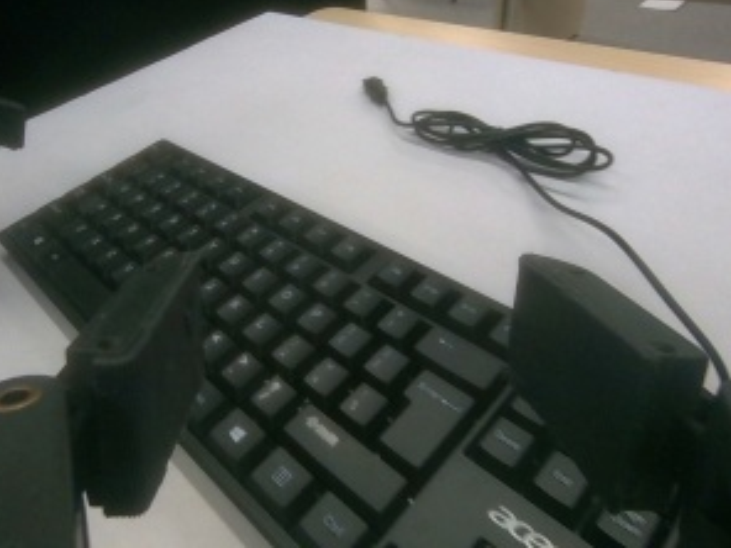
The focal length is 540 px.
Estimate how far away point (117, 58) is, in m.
0.581
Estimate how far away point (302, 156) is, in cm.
36.7
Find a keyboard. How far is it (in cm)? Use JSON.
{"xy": [364, 433], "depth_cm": 18.4}
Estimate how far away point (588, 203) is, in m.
0.288
